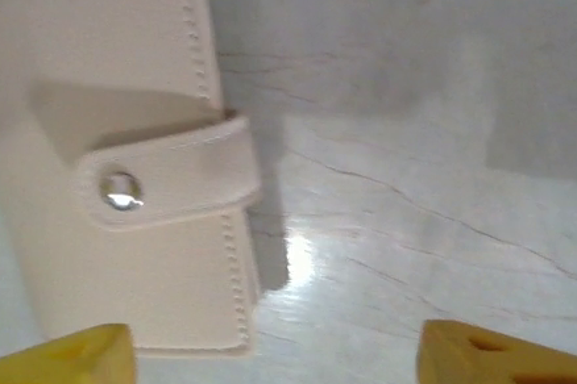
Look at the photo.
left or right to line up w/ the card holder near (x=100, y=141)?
Left.
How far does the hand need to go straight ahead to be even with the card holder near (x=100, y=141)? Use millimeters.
49 mm.
